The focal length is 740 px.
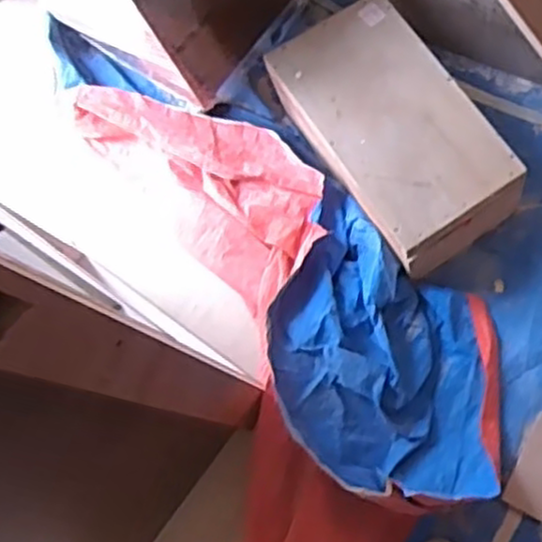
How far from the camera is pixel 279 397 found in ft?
4.347

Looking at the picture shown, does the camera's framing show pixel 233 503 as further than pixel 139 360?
Yes

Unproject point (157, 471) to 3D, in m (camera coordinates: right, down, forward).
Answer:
(-0.179, 0.333, 1.325)

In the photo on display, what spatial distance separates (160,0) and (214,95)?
0.314m

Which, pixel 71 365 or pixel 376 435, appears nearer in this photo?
pixel 71 365

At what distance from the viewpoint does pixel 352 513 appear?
1314 mm

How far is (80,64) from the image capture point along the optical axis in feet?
5.882

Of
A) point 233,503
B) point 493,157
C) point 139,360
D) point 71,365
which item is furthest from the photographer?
point 233,503

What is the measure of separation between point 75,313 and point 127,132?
3.410ft

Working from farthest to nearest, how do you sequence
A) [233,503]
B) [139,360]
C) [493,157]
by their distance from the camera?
1. [233,503]
2. [493,157]
3. [139,360]

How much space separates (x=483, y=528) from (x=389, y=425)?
0.831 feet

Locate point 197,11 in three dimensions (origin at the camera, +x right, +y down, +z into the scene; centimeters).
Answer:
(-12.7, -47.4, 137.4)

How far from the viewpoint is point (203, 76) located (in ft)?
4.977

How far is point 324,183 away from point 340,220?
0.081 metres

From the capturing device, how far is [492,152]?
4.235ft

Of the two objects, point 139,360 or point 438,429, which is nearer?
point 139,360

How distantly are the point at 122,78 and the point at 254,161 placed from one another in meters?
0.435

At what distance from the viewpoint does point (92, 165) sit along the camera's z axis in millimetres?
1722

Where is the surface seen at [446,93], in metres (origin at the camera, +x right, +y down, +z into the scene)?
(0.335, -0.341, 1.359)

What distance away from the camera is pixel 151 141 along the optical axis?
167.4 cm

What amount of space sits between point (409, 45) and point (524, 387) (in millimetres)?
704

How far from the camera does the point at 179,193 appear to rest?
1.645 meters

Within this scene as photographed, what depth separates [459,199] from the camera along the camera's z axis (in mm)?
1290
